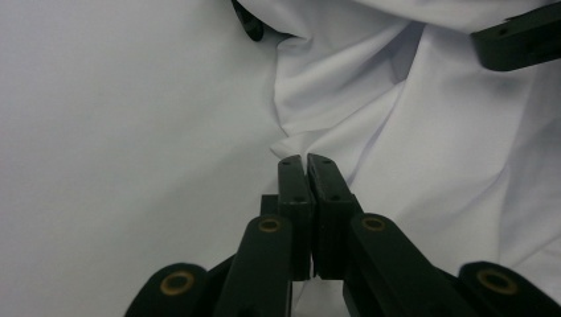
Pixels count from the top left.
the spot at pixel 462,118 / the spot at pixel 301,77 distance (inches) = 3.4
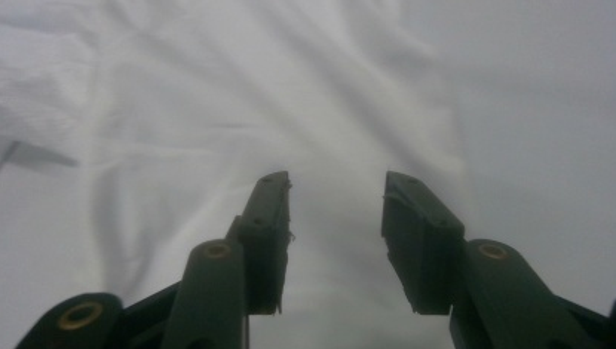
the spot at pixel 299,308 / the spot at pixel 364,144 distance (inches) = 3.3
